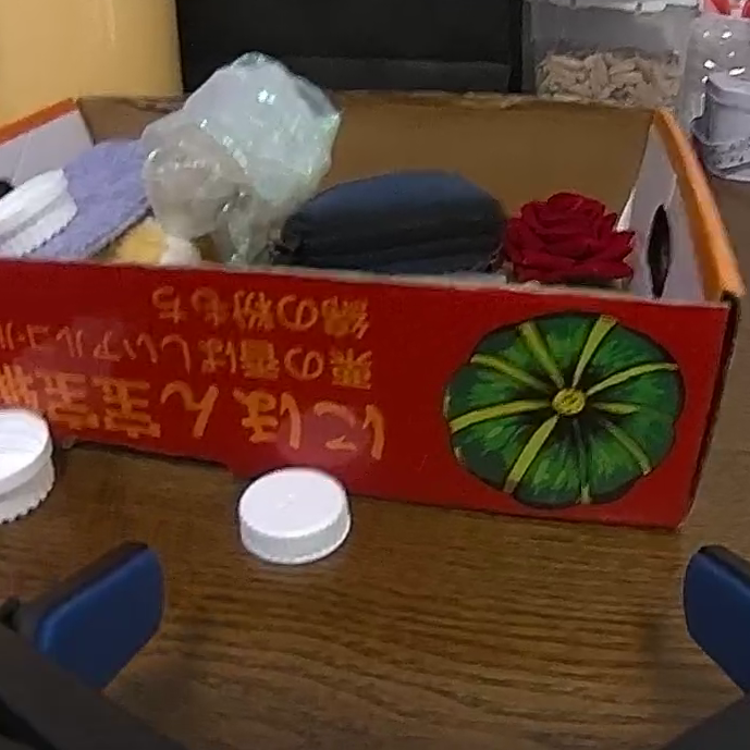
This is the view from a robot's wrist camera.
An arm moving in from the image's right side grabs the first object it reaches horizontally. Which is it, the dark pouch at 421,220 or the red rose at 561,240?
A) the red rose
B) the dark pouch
A) the red rose
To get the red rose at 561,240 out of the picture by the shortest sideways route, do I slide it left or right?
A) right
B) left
A) right
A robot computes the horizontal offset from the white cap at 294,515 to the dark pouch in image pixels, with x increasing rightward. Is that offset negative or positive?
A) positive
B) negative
A) positive
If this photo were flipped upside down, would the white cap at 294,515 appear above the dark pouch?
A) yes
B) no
A) yes
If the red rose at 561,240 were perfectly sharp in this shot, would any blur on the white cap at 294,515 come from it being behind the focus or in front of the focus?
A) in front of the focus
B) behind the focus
A) in front of the focus
